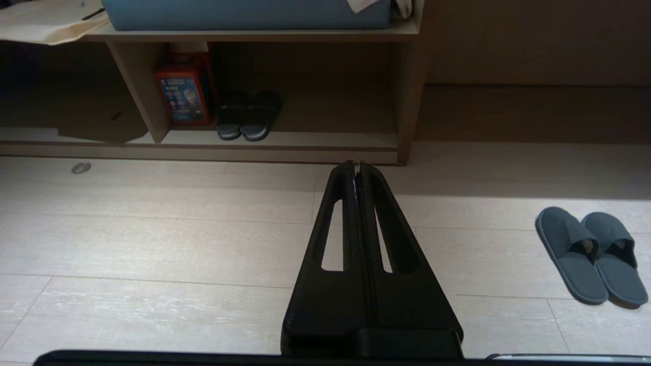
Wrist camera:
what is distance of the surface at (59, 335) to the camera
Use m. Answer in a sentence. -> The range from the camera to the surface at (59, 335) is 0.724 m.
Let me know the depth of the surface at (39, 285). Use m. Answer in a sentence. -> In camera coordinates, the surface at (39, 285) has a depth of 0.809 m.
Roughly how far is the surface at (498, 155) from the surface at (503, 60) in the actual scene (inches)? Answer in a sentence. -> The vector from the surface at (498, 155) to the surface at (503, 60) has a length of 19.1 in.
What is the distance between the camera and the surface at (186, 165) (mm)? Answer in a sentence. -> The surface at (186, 165) sits 1110 mm from the camera.
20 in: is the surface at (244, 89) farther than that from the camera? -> Yes.
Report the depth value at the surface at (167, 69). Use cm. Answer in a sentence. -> The camera is separated from the surface at (167, 69) by 103.1 cm.
